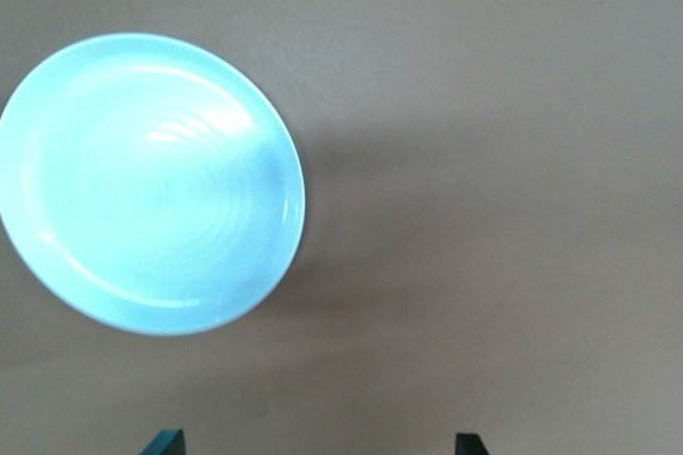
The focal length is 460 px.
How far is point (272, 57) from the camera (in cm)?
28.5
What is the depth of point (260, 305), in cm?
33.6
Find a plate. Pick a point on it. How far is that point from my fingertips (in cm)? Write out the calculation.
Where the fingertips would meet: pixel (324, 444), depth: about 16.4 cm
Plate: pixel (147, 170), depth: about 29.6 cm
Forward = object depth - fingertip depth = 29.6 - 16.4 = 13.2 cm
Right of the fingertips: about -12.4 cm
Down from the fingertips: about -13.0 cm
Total distance = sqrt(forward^2 + right^2 + down^2) = sqrt(13.2^2 + (-12.4)^2 + (-13.0)^2) = 22.3 cm
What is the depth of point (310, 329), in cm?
34.7
